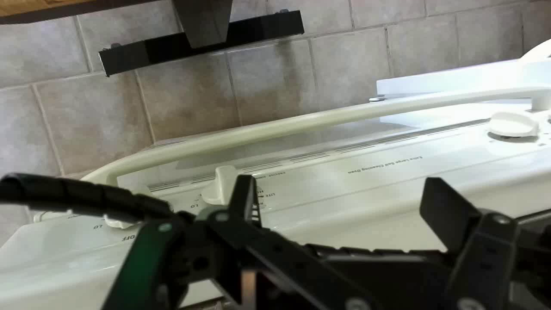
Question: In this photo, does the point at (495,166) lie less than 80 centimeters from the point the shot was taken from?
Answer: Yes.

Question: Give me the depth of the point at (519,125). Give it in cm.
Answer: 34.6

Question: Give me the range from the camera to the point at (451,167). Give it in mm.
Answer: 330

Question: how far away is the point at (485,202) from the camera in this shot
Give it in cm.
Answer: 29.8

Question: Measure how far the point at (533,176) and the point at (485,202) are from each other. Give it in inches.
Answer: 2.0

